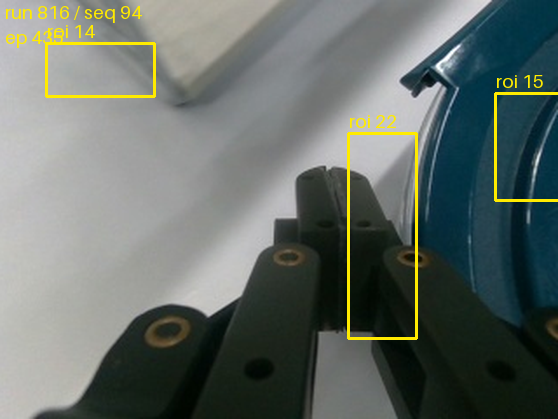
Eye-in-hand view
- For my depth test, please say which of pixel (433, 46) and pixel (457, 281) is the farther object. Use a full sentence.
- Seen from the camera, of pixel (433, 46) and pixel (457, 281) the further one is pixel (433, 46).
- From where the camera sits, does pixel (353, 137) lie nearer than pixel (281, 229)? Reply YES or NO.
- NO
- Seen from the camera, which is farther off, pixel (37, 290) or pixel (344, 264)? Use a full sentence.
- Of pixel (37, 290) and pixel (344, 264), the one sitting further away is pixel (37, 290).
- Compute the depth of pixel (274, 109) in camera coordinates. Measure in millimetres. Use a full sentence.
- Looking through the camera, pixel (274, 109) is about 145 mm away.
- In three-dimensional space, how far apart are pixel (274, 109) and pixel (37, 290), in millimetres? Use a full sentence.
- The distance from pixel (274, 109) to pixel (37, 290) is 105 mm.
